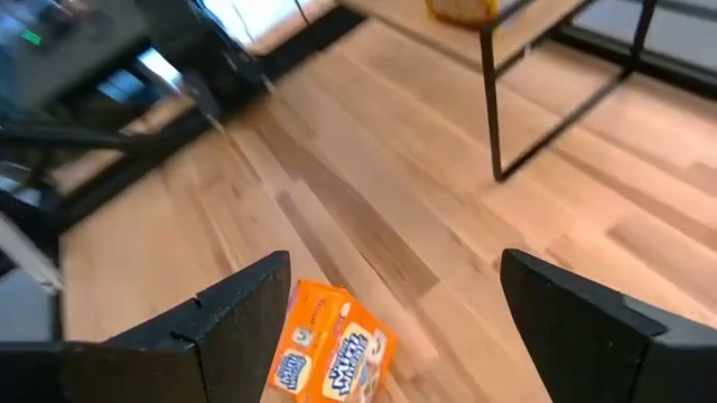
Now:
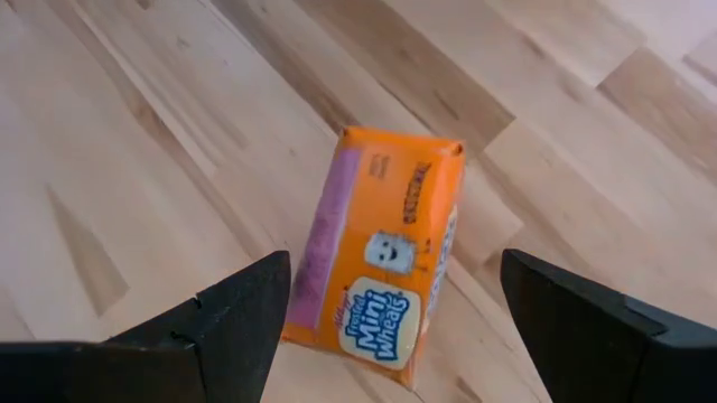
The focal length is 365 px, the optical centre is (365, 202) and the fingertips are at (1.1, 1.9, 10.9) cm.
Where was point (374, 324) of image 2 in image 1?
[290, 370]
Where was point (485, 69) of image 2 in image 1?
[425, 249]
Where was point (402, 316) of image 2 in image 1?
[302, 367]
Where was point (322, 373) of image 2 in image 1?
out of view
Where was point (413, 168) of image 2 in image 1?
[318, 299]
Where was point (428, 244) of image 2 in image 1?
[320, 334]
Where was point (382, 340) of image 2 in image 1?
[291, 379]
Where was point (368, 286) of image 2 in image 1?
[291, 352]
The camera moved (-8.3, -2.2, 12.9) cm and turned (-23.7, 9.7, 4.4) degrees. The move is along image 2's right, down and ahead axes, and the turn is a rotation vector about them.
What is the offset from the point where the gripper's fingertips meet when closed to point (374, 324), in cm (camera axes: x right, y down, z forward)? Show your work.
Match in image 1: (290, 370)
Lens distortion: small
Without the rotation = (290, 370) rotated by (23.7, -9.7, -4.4) degrees = (240, 219)
Parallax in x = 240 - 374 = -134 px
Pixels from centre = 240 - 365 = -125 px
Depth = (focal length * move right - pixels from centre * move ahead) / parallax = (365 * (-8.3) - (-125) * 12.9) / (-134) = (-3029.5 - (-1612.5)) / (-134) = -1417 / (-134) = 10.6 cm
Right of the camera = (x - centre x) * depth / focal length = (374 - 365) * 10.6 / 365 = 0.3 cm
Down from the camera = (y - centre y) * depth / focal length = (324 - 202) * 10.6 / 365 = 3.5 cm
Offset = (right, down, depth) - fingertips = (0.3, 3.5, 10.6) - (1.1, 1.9, 10.9) = (-0.8, 1.6, -0.3) cm
Would the fingertips close on that exact spot? maybe
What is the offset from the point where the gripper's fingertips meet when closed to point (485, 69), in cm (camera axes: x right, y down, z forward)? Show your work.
Match in image 1: (425, 249)
Lens distortion: small
Without the rotation = (425, 249) rotated by (23.7, -9.7, -4.4) degrees = (360, 93)
Parallax in x = 360 - 485 = -125 px
Pixels from centre = 360 - 365 = -5 px
Depth = (focal length * move right - pixels from centre * move ahead) / parallax = (365 * (-8.3) - (-5) * 12.9) / (-125) = (-3029.5 - (-64.5)) / (-125) = -2965 / (-125) = 23.7 cm
Right of the camera = (x - centre x) * depth / focal length = (485 - 365) * 23.7 / 365 = 7.8 cm
Down from the camera = (y - centre y) * depth / focal length = (69 - 202) * 23.7 / 365 = -8.6 cm
Offset = (right, down, depth) - fingertips = (7.8, -8.6, 23.7) - (1.1, 1.9, 10.9) = (6.7, -10.5, 12.8) cm
Would the fingertips close on that exact spot? no
